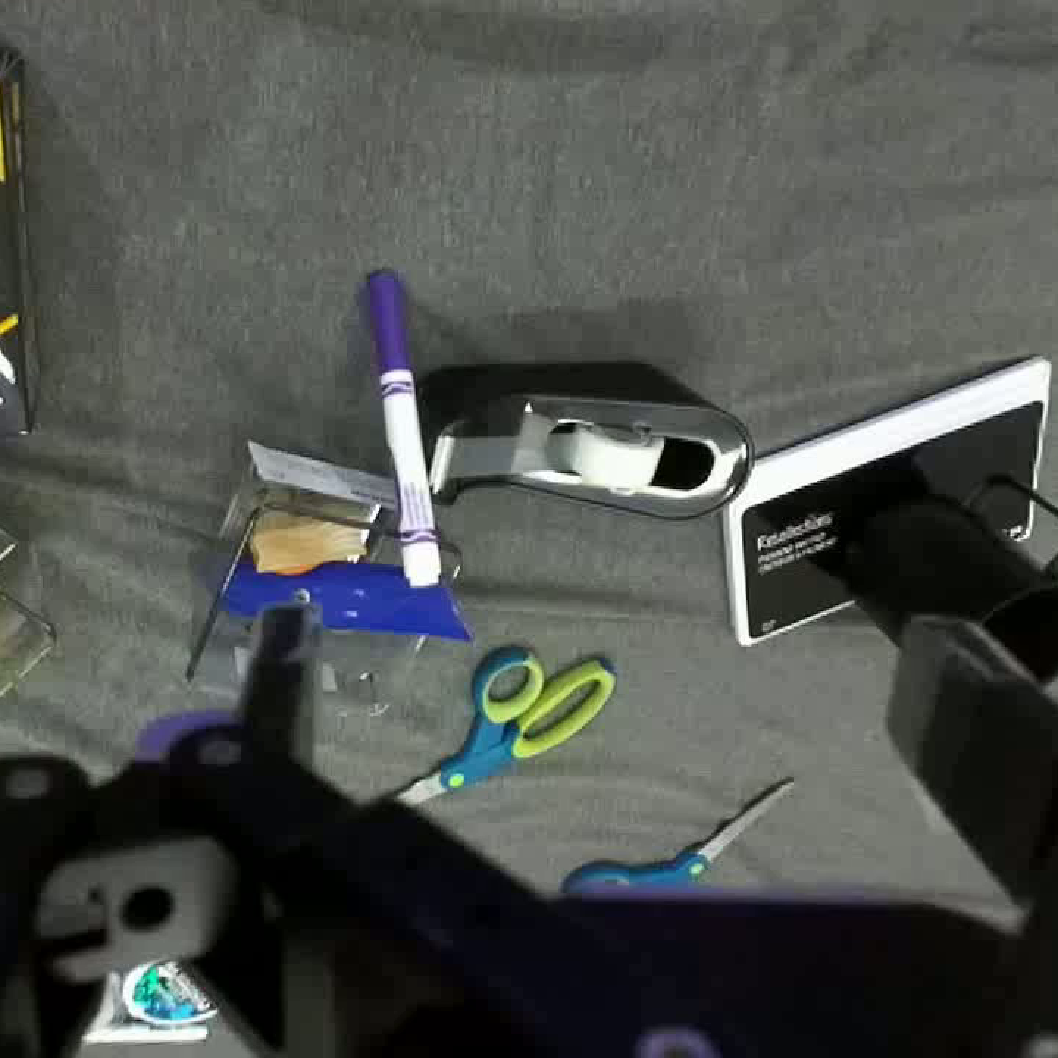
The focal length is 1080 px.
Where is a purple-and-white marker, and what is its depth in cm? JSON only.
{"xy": [381, 284], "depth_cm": 49.0}
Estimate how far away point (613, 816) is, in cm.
73.0
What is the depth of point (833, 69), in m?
0.48
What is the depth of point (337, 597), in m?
0.50
